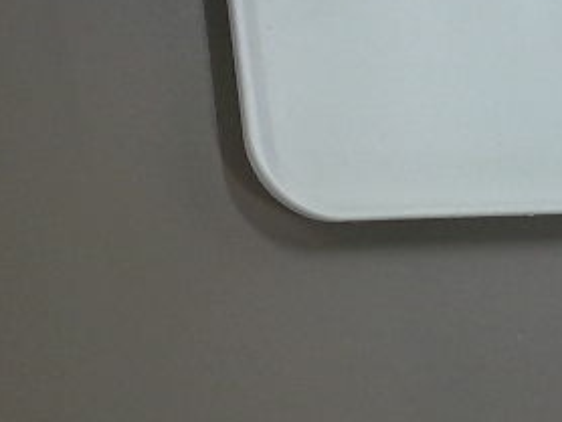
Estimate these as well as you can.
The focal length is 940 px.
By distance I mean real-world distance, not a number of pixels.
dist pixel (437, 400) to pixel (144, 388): 12 cm
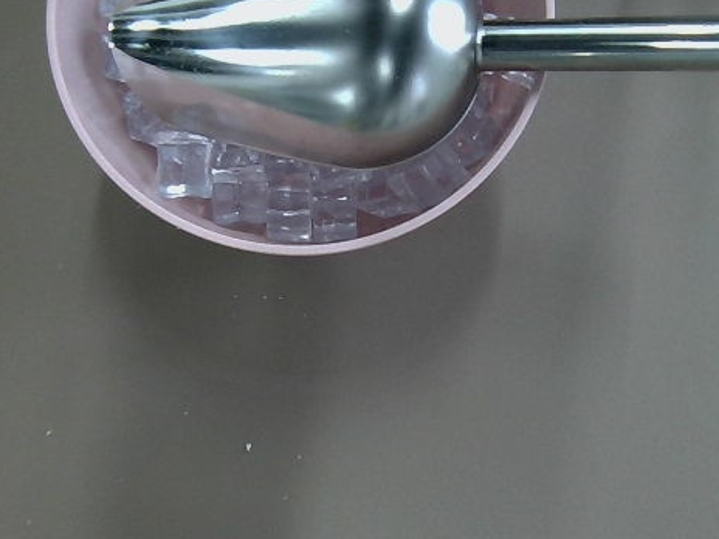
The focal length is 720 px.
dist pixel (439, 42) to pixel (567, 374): 18 cm
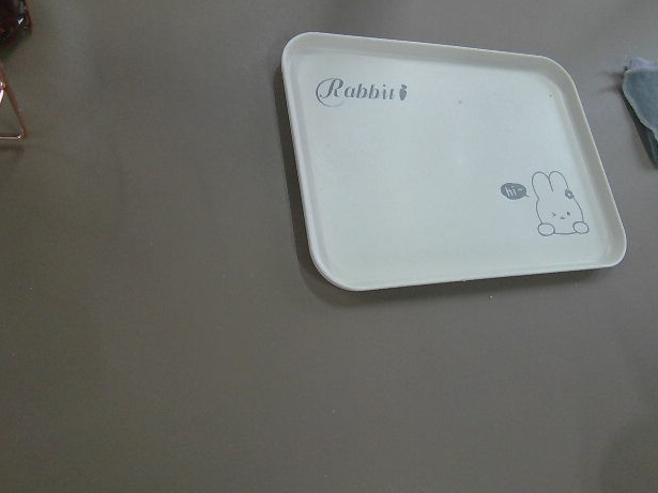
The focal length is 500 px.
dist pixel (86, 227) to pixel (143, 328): 8 cm
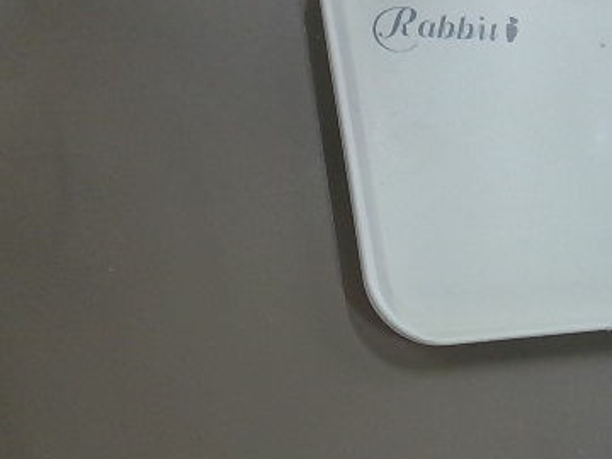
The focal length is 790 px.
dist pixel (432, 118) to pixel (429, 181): 4 cm
